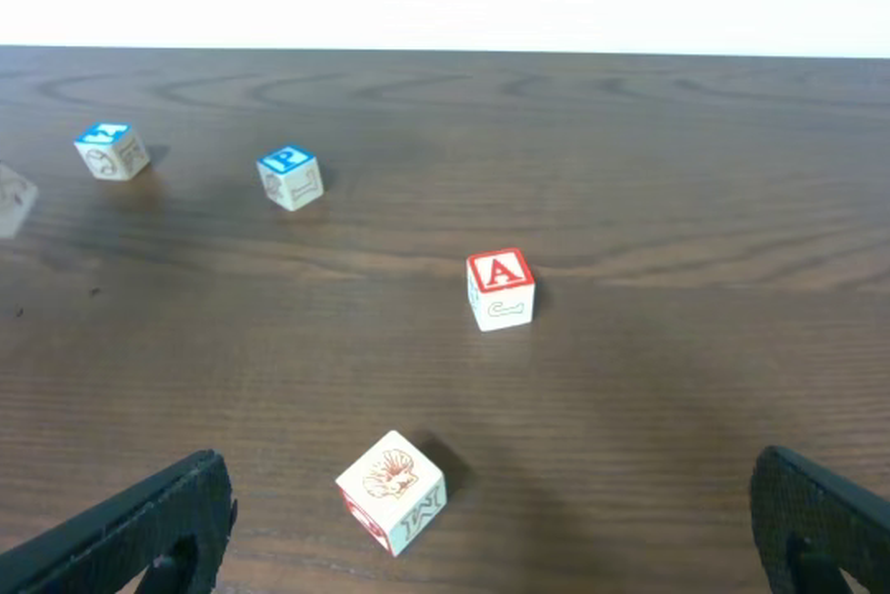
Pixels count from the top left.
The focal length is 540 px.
Suppose the cube seen at (x=109, y=142) got nudged directly toward the block seen at (x=391, y=485). Would it move to the left or right in the image?
Answer:
right
If I put my fingers on the left side of the cube seen at (x=109, y=142), from the camera's view, are they between the cube seen at (x=109, y=142) and the block seen at (x=391, y=485)?
Answer:
no
